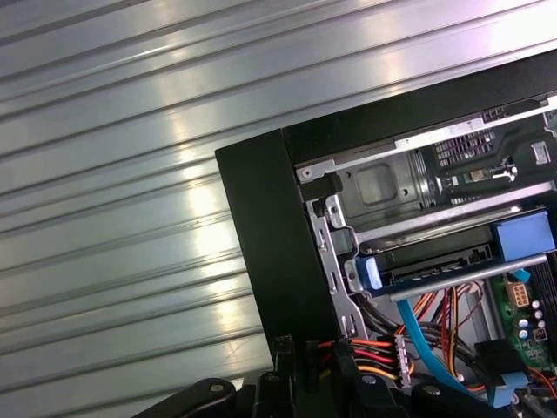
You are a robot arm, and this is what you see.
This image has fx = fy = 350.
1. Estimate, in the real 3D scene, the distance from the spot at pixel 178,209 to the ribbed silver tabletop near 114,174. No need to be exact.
8 centimeters
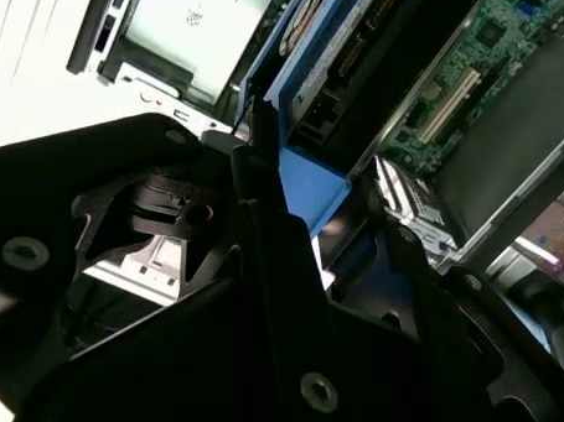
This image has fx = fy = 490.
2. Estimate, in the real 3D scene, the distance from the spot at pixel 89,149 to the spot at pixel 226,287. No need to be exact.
4 centimeters
